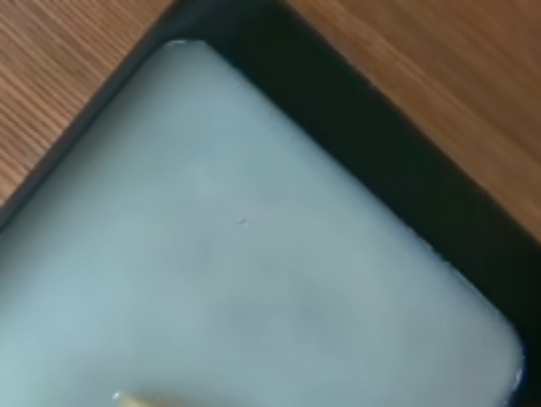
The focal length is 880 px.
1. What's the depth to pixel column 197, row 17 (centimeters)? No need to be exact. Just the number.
27
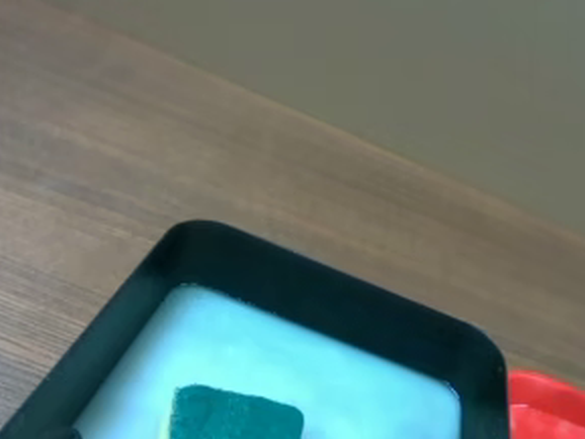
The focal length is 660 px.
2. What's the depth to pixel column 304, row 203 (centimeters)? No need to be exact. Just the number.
49
